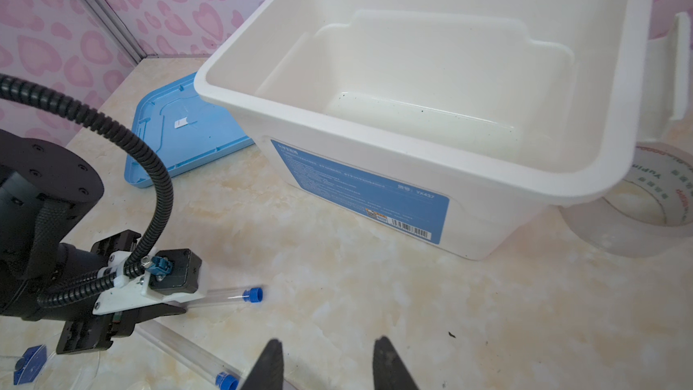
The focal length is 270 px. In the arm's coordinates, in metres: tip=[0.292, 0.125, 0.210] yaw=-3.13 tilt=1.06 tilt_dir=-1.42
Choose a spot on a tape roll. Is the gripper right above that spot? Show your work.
Tape roll: pixel (616, 224)
Where the gripper would land: (375, 374)
Gap right in the picture: about 0.225 m
Gap up in the picture: about 0.101 m
Picture right, in the arm's axes = (cos(yaw), sin(yaw)) = (cos(-3.13), sin(-3.13)) = (-1.000, -0.012)
Picture up, in the arm's axes = (-sin(yaw), cos(yaw)) = (0.012, -1.000)
Move = gap right * picture right + gap up * picture up = 0.225 * (-1.000, -0.012) + 0.101 * (0.012, -1.000) = (-0.224, -0.104) m
New position = tip + move = (0.292, 0.125) + (-0.224, -0.104) = (0.068, 0.021) m
Length of the move = sqrt((-0.224)^2 + (-0.104)^2) = 0.247 m
Lined up (within 0.02 m)? 0.247 >= 0.02, so no
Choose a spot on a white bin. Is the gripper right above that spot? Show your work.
White bin: pixel (431, 87)
Where the gripper would land: (375, 374)
Gap right in the picture: about 0.113 m
Gap up in the picture: about 0.308 m
Picture right, in the arm's axes = (cos(yaw), sin(yaw)) = (cos(-3.13), sin(-3.13)) = (-1.000, -0.012)
Picture up, in the arm's axes = (-sin(yaw), cos(yaw)) = (0.012, -1.000)
Move = gap right * picture right + gap up * picture up = 0.113 * (-1.000, -0.012) + 0.308 * (0.012, -1.000) = (-0.109, -0.309) m
New position = tip + move = (0.292, 0.125) + (-0.109, -0.309) = (0.183, -0.184) m
Length of the move = sqrt((-0.109)^2 + (-0.309)^2) = 0.328 m
Lined up (within 0.02 m)? 0.328 >= 0.02, so no
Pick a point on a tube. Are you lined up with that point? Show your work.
Tube: pixel (193, 356)
Where the gripper would land: (375, 374)
Gap right in the picture: about -0.203 m
Gap up in the picture: about 0.019 m
Picture right, in the arm's axes = (cos(yaw), sin(yaw)) = (cos(-3.13), sin(-3.13)) = (-1.000, -0.012)
Picture up, in the arm's axes = (-sin(yaw), cos(yaw)) = (0.012, -1.000)
Move = gap right * picture right + gap up * picture up = -0.203 * (-1.000, -0.012) + 0.019 * (0.012, -1.000) = (0.203, -0.017) m
New position = tip + move = (0.292, 0.125) + (0.203, -0.017) = (0.495, 0.108) m
Length of the move = sqrt(0.203^2 + (-0.017)^2) = 0.204 m
Lined up (within 0.02 m)? 0.204 >= 0.02, so no
